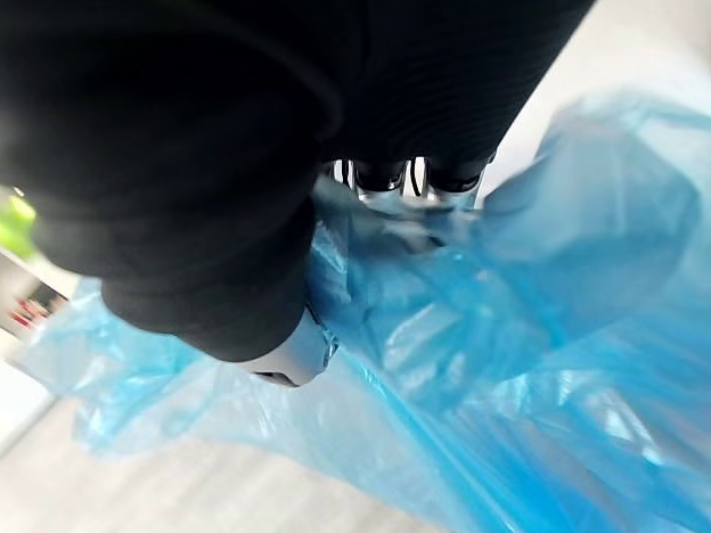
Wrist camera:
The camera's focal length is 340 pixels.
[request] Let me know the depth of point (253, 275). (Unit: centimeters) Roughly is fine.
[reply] 6
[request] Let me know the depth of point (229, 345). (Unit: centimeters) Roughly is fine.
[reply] 8
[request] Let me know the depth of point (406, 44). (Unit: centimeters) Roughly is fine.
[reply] 6
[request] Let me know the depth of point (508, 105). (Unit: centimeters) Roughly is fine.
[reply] 8
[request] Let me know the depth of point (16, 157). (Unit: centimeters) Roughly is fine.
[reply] 4
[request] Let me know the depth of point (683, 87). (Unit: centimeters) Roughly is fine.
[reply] 26
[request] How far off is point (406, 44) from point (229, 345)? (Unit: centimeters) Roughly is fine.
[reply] 7
